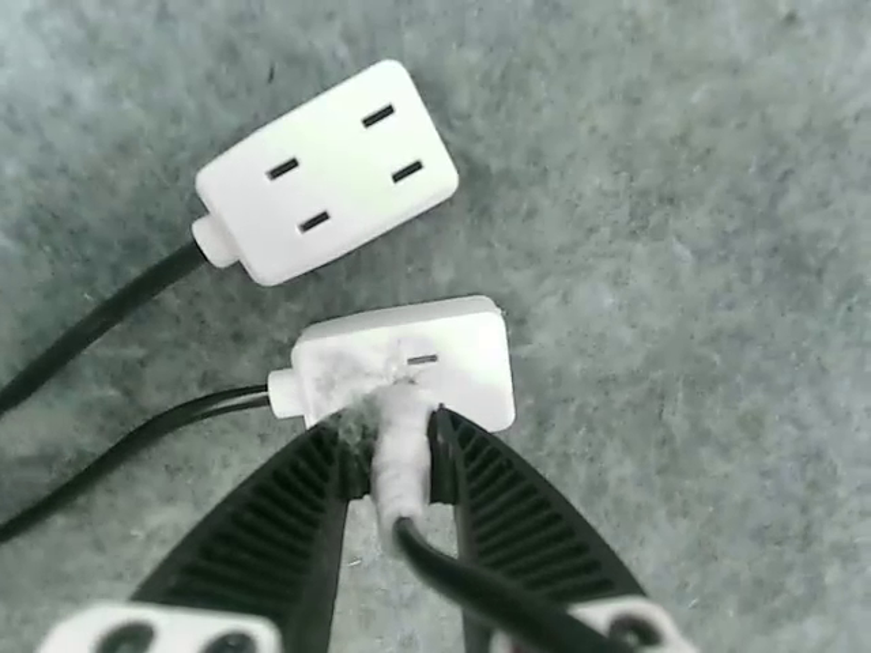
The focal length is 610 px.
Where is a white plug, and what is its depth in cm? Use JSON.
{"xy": [351, 163], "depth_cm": 12.6}
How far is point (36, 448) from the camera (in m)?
0.16
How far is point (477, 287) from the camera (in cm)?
15.4
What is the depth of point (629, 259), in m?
0.15
